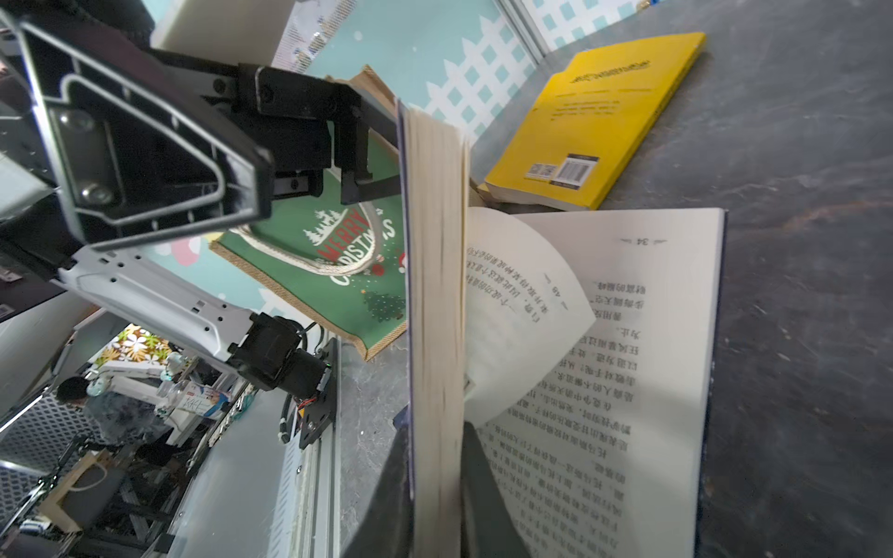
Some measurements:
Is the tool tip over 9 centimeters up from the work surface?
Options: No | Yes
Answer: Yes
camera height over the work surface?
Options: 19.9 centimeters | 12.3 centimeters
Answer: 19.9 centimeters
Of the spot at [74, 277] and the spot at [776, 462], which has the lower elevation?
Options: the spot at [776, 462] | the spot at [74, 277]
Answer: the spot at [776, 462]
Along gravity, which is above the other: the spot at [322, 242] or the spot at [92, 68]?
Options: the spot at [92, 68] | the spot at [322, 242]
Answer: the spot at [92, 68]
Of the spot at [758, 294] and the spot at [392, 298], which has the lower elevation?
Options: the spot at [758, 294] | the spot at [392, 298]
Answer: the spot at [758, 294]
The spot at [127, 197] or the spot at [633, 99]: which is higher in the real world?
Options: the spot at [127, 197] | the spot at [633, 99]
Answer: the spot at [127, 197]
